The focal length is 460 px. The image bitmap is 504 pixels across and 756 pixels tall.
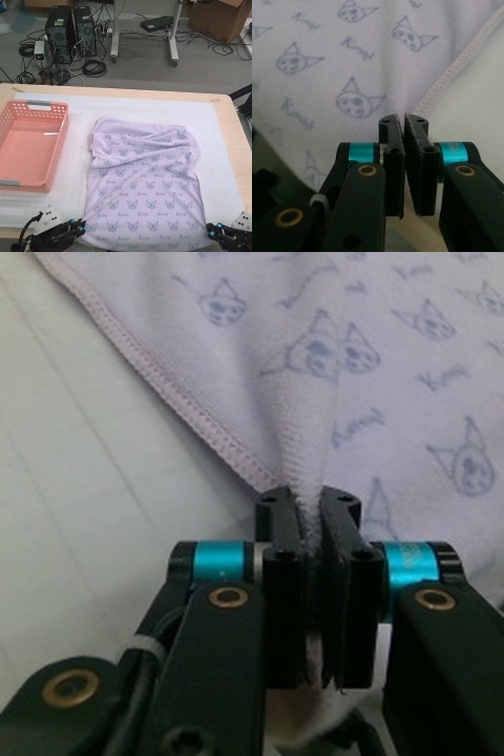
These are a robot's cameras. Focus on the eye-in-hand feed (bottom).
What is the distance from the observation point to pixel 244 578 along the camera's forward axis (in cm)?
8.1

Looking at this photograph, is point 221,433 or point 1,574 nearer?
point 1,574

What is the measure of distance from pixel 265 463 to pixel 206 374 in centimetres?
3.6

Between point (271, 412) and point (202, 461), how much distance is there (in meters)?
0.02

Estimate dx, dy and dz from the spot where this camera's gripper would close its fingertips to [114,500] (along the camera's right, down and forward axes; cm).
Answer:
(-4.7, -0.8, 0.4)

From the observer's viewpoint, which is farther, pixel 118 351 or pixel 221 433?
pixel 118 351

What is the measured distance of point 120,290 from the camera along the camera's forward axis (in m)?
0.15

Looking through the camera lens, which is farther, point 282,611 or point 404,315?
point 404,315

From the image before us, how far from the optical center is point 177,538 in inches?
4.57

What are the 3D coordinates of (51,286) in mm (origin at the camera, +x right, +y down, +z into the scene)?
(-69, -75, 156)

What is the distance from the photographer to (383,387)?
162 millimetres

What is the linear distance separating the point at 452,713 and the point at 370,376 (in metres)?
0.13

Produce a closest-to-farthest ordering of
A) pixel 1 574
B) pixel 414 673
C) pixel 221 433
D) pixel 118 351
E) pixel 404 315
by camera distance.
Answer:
1. pixel 414 673
2. pixel 1 574
3. pixel 221 433
4. pixel 118 351
5. pixel 404 315

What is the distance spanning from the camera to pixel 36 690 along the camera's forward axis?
5.4 centimetres

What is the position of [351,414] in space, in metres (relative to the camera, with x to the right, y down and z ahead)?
(0.032, -0.028, 0.144)

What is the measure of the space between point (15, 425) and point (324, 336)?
95 millimetres

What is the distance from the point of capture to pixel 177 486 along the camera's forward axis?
0.12 meters

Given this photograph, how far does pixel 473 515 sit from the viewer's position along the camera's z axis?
0.14 m

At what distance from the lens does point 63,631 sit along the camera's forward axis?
9.7 centimetres

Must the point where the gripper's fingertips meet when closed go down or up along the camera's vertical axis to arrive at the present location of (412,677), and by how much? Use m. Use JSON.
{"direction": "down", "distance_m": 0.017}

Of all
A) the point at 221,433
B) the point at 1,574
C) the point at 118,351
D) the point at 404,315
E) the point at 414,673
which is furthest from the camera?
the point at 404,315

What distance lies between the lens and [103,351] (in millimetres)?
145

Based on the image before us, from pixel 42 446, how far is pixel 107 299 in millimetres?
58

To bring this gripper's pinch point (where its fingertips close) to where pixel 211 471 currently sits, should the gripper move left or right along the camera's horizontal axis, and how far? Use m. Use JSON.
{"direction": "left", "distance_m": 0.022}

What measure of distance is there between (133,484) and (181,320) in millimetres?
58

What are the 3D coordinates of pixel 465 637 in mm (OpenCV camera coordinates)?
(29, 18, 61)

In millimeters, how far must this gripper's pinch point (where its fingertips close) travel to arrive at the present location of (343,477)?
22
